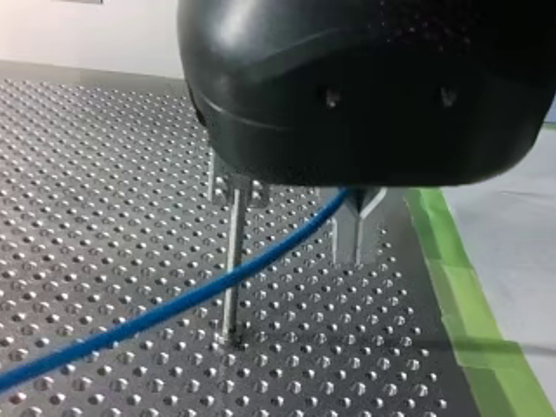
Taking depth into account, what's the distance between the spot at x=0, y=165 and the spot at x=249, y=395? Answer in millimeters. No need to be exact.
327 mm

What distance is the spot at x=113, y=155 from the camera at? Answer in millimeters. No need to be exact.
527 mm

camera to the spot at x=94, y=330 distance pls
Answer in millimeters. No need to be exact.
339 mm

